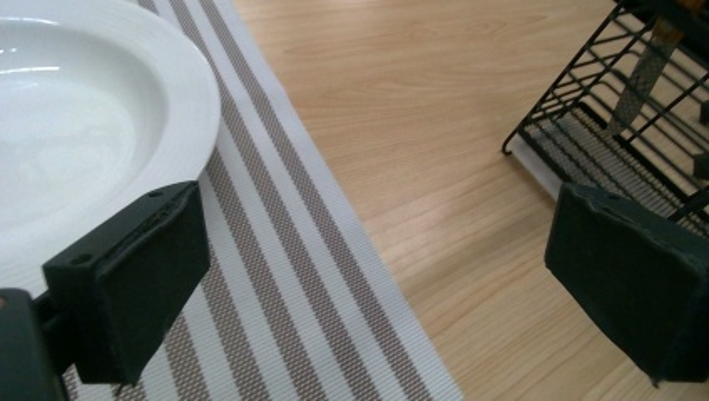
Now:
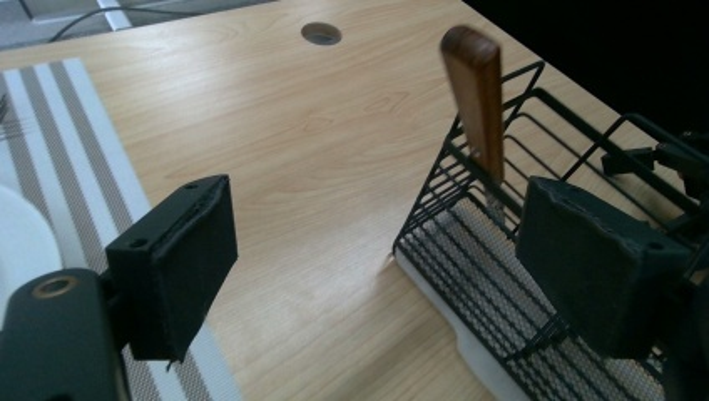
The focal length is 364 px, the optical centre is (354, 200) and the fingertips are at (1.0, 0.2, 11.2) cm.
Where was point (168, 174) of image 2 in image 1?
[286, 50]
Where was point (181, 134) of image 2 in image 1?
[297, 18]
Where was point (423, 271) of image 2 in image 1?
[547, 160]
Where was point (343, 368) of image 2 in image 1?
[463, 235]
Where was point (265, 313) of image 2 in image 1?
[387, 177]
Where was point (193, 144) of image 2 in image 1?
[308, 29]
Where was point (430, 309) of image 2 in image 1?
[541, 202]
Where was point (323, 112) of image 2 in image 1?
[427, 25]
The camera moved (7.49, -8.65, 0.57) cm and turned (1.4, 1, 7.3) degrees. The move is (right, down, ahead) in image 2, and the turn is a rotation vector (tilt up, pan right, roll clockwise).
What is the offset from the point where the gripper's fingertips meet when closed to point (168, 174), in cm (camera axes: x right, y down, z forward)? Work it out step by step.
In image 1: (286, 50)
Lens distortion: small
Corrected for the turn = (286, 50) rotated by (-1.4, -1, -7.3) degrees = (262, 70)
Disparity in y = 70 - 174 = -104 px
Pixels from centre = 70 - 200 = -130 px
Depth = (focal length * move down - pixels from centre * move ahead) / disparity = (364 * (-8.65) - (-130) * 0.57) / (-104) = (-3148.6 - (-74.1)) / (-104) = -3074.5 / (-104) = 29.6 cm
Right of the camera ~ -15.3 cm
Down from the camera ~ -2.2 cm
Offset = (right, down, depth) - fingertips = (-15.3, -2.2, 29.6) - (1.0, 0.2, 11.2) = (-16.3, -2.4, 18.4) cm
Between the fingers? no
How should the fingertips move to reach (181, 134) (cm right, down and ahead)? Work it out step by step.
In image 1: (297, 18)
Lens distortion: small
Corrected for the turn = (297, 18) rotated by (-1.4, -1, -7.3) degrees = (269, 37)
Disparity in y = 37 - 134 = -97 px
Pixels from centre = 37 - 200 = -163 px
Depth = (focal length * move down - pixels from centre * move ahead) / disparity = (364 * (-8.65) - (-163) * 0.57) / (-97) = (-3148.6 - (-92.91)) / (-97) = -3055.69 / (-97) = 31.5 cm
Right of the camera ~ -15.1 cm
Down from the camera ~ -5.8 cm
Offset = (right, down, depth) - fingertips = (-15.1, -5.8, 31.5) - (1.0, 0.2, 11.2) = (-16.1, -6.0, 20.3) cm
Between the fingers? no
